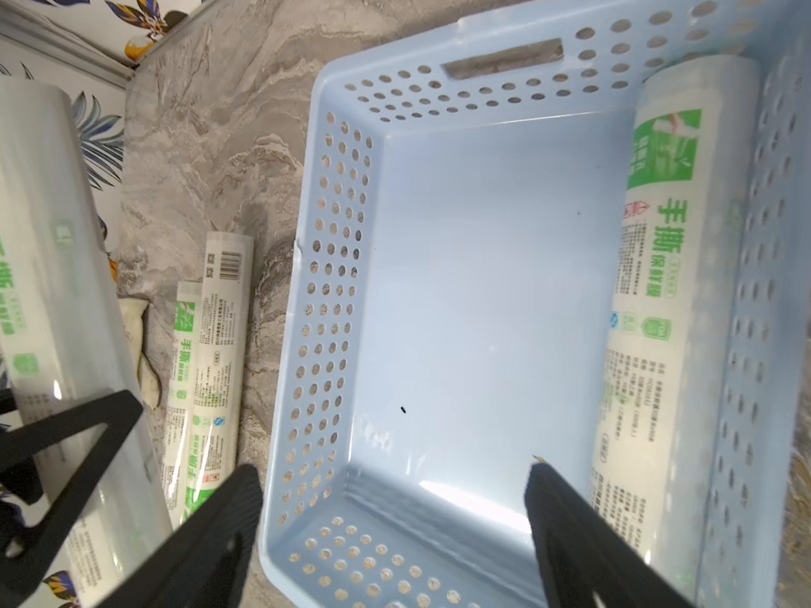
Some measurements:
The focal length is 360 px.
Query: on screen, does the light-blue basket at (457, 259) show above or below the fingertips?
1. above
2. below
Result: 1. above
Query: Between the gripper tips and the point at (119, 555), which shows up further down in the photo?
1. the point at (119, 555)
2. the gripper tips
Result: 1. the point at (119, 555)
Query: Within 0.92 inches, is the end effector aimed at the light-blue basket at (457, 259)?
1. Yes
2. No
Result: 2. No
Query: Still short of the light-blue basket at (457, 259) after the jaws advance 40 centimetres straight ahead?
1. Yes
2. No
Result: 2. No
